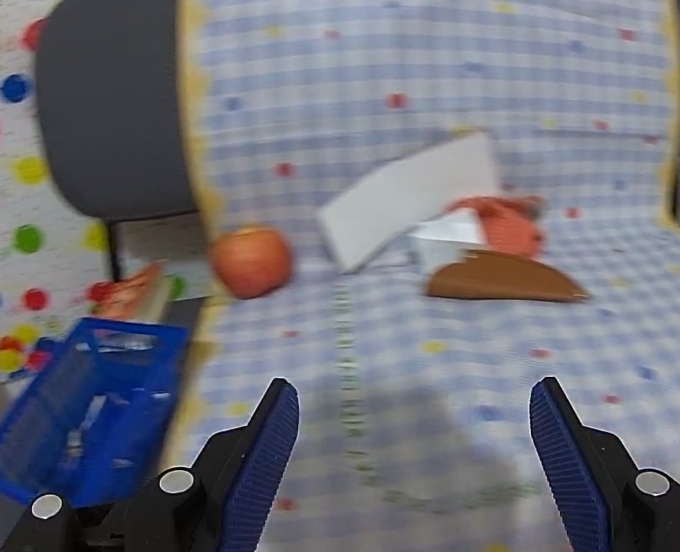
The camera depth at the spot at pixel 167,409 is 34.1 centimeters.
The spot at pixel 273,178 appears at a camera distance of 46.8 centimeters.
Checking the spot at pixel 144,192 against the spot at pixel 80,449, the one with less depth is the spot at pixel 80,449.
Weighing the spot at pixel 168,185 against the spot at pixel 30,326 for camera distance, the nearer is the spot at pixel 168,185.
Taking depth into account, the spot at pixel 168,185 and the spot at pixel 273,178 are 11.1 centimeters apart.
The distance from the spot at pixel 30,326 to the spot at pixel 144,192 is 37.5 centimeters.
The Euclidean distance from the spot at pixel 167,409 to the spot at pixel 80,449 measures 7.9 centimeters.
Along the camera's viewing axis, the spot at pixel 112,476 is 26.0 centimeters out.
